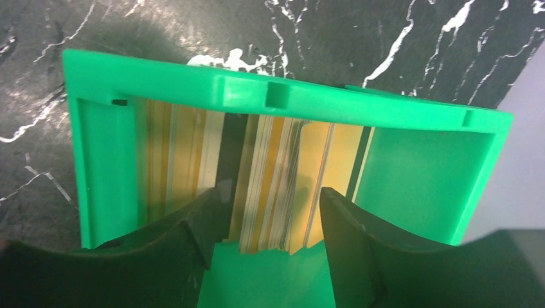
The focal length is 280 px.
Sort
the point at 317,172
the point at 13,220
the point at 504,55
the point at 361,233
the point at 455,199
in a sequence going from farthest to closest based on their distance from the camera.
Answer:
1. the point at 504,55
2. the point at 317,172
3. the point at 455,199
4. the point at 13,220
5. the point at 361,233

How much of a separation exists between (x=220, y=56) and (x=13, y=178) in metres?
0.109

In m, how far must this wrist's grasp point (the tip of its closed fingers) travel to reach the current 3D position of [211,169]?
0.028

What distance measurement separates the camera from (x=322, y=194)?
0.445 ft

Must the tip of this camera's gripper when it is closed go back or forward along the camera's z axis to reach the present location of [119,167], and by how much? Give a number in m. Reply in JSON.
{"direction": "back", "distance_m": 0.048}

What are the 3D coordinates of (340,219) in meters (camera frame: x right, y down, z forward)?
(0.025, 0.023, 0.102)

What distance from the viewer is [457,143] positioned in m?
0.148

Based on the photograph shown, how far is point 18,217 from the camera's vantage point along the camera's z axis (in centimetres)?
12.8

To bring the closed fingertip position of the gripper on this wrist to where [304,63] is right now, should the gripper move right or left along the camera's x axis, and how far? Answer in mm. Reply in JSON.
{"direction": "right", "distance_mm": 26}

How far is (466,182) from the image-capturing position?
0.145m

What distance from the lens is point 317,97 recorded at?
0.266 ft

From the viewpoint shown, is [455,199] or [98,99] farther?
[455,199]

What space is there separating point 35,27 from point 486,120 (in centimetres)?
19.2

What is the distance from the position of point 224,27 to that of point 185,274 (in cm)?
11.3

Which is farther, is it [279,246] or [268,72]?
[279,246]

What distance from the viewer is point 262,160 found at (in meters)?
0.163

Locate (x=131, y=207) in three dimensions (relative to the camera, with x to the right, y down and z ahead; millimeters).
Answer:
(-55, 20, 108)

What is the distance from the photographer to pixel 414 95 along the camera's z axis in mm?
210

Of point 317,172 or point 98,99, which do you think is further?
point 317,172

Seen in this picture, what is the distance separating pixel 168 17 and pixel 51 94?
60 mm

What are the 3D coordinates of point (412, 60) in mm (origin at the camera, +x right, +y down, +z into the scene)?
(99, -69, 197)

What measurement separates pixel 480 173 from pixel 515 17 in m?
0.180

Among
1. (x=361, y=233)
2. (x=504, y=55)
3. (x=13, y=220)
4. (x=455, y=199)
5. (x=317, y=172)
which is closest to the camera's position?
(x=361, y=233)

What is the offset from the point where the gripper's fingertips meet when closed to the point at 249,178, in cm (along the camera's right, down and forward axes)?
(-0.6, -0.5, 1.6)

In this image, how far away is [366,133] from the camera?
0.191 meters

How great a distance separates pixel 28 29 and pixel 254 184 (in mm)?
123

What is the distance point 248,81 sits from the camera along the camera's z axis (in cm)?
7.2
